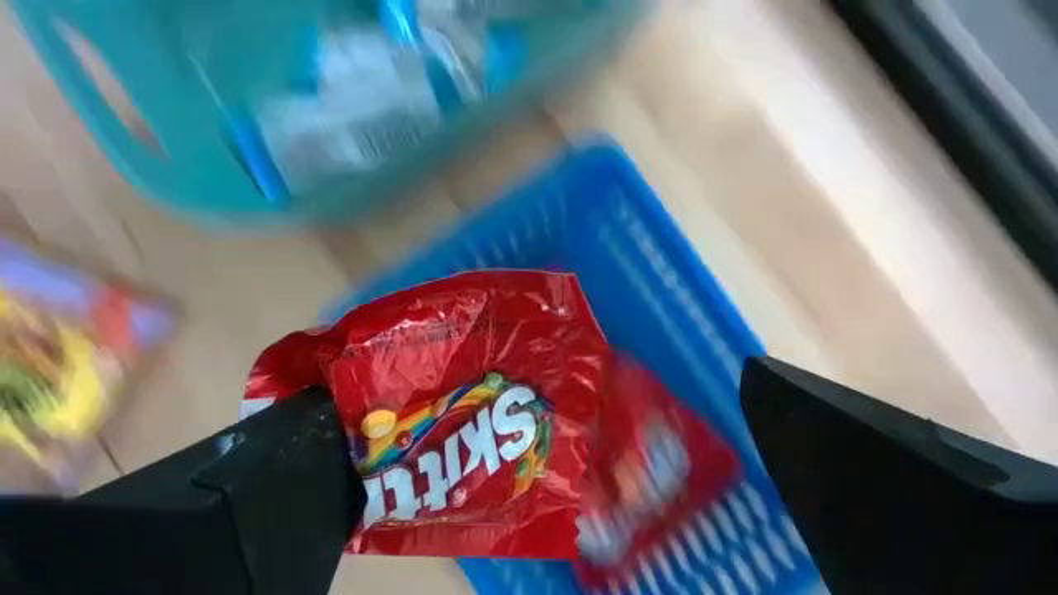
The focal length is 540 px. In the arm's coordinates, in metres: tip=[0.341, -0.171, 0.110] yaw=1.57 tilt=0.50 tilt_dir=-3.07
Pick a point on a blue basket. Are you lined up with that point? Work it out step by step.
Blue basket: at (726, 331)
Going straight down, the gripper lands at: (579, 387)
Offset right in the image ≈ 0.050 m
Offset up in the image ≈ 0.016 m
Image right, in the arm's axes = (cos(yaw), sin(yaw)) = (cos(1.57), sin(1.57)) = (0.001, 1.000)
Image up, in the arm's axes = (-sin(yaw), cos(yaw)) = (-1.000, 0.001)
Move = offset right × image right + offset up × image up = 0.050 × (0.001, 1.000) + 0.016 × (-1.000, 0.001) = (-0.016, 0.050) m
Goal = tip + move = (0.341, -0.171) + (-0.016, 0.050) = (0.325, -0.121) m
Distance to move = √((-0.016)² + 0.050²) = 0.052 m
Lined up (within 0.02 m)? 0.052 ≥ 0.02, so no
